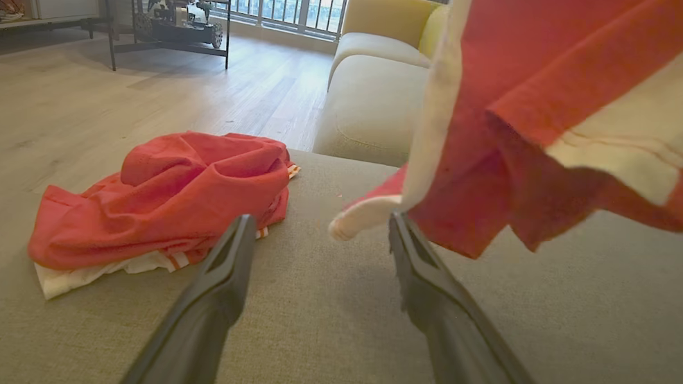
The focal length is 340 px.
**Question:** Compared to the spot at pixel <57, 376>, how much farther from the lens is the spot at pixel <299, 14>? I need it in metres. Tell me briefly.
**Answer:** 3.57 m behind.

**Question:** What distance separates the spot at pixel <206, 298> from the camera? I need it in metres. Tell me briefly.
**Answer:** Roughly 0.07 m.

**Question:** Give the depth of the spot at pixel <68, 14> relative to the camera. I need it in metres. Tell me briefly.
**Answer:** Looks like 2.00 m.

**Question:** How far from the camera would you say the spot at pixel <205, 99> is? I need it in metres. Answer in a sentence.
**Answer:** I'd say 1.68 m.

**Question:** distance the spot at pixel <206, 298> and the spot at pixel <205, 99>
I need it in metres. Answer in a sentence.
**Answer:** My estimate is 1.81 m.

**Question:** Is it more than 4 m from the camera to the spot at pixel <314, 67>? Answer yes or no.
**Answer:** no

